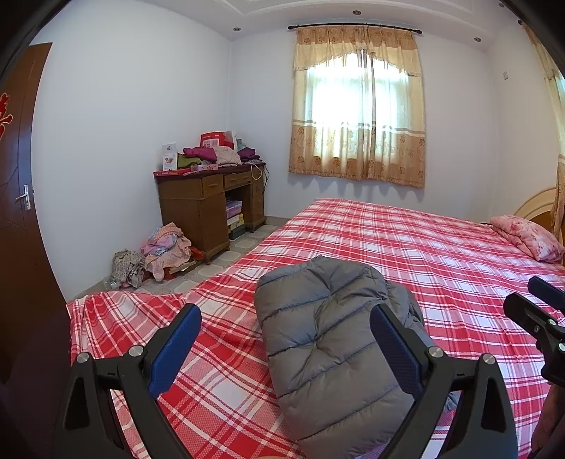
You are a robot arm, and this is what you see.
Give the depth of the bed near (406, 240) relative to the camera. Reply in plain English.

It's roughly 82.4 cm from the lens.

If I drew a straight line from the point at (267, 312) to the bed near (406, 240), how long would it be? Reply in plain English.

Approximately 75.9 cm.

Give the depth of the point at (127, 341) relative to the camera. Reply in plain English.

About 31.1 cm from the camera.

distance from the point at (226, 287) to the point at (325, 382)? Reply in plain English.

approx 36.9 cm

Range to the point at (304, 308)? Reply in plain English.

30.8 cm, roughly.

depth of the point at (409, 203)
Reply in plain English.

211.2 cm, roughly.

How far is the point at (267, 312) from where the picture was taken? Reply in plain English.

It's about 31.5 cm away.

